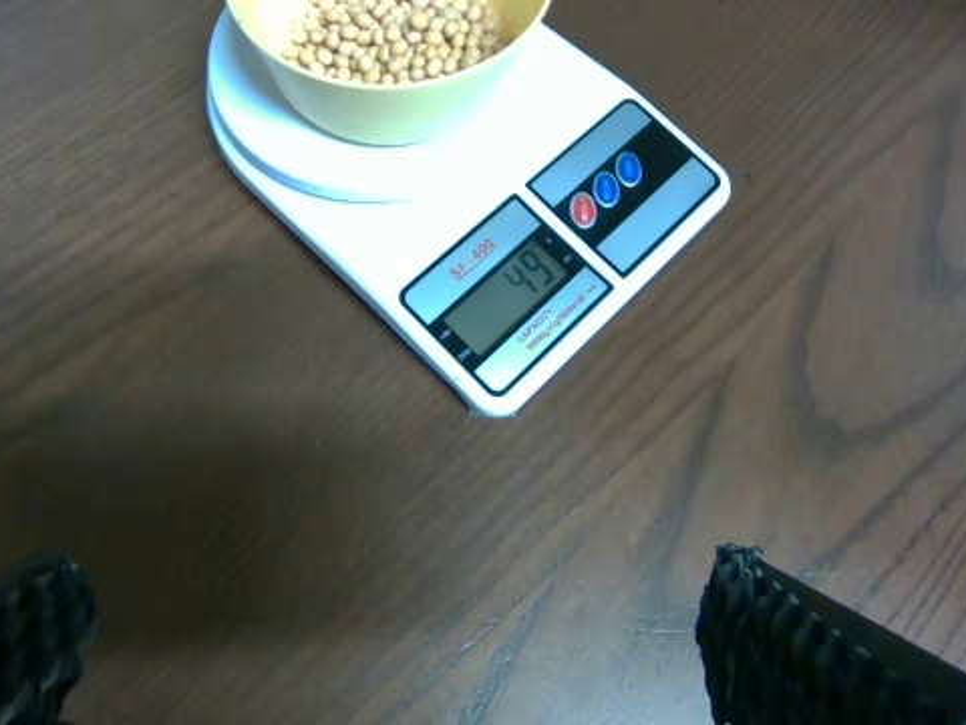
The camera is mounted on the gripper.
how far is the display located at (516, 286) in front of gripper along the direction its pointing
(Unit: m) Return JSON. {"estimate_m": 0.169}
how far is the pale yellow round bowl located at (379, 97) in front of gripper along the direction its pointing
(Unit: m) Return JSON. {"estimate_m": 0.157}
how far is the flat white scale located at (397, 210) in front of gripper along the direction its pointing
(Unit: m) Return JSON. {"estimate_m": 0.189}
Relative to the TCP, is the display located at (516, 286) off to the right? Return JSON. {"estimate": true}
